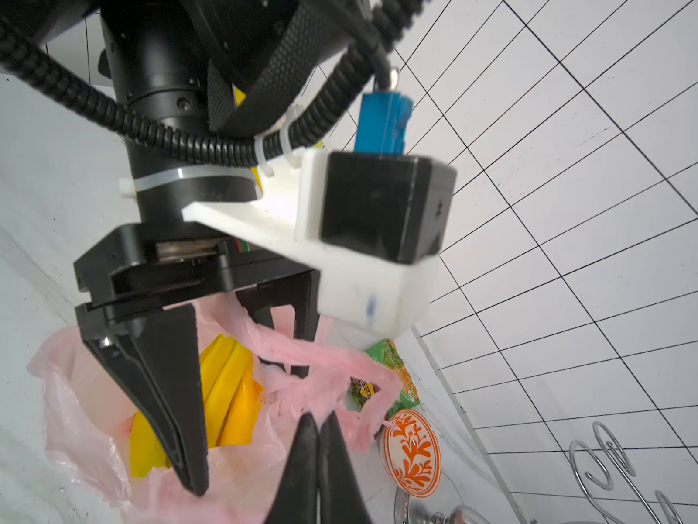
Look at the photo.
How far away from the viewer does the point at (7, 297) sit? (in inches) Leave out the unit.
11.9
Tell me the distance from the viewpoint to the point at (228, 38). (in inches) Leave out the unit.
4.2
Please compute the straight-line distance between the point at (228, 38) and the point at (228, 181). (in inches) Leave out the unit.
2.0
With the point at (56, 321) as zero, what's the depth of the point at (485, 369)? (in inches) Leave out the unit.
13.1
Measure how much further back the point at (610, 413) is relative to the point at (228, 181). (in inches) Leave out the unit.
16.2
So how far away from us is the point at (505, 467) in this picture? (in inches) Leave out the unit.
26.3
The point at (56, 321) from the point at (7, 297), distance? (in inches) Leave out the unit.
2.2
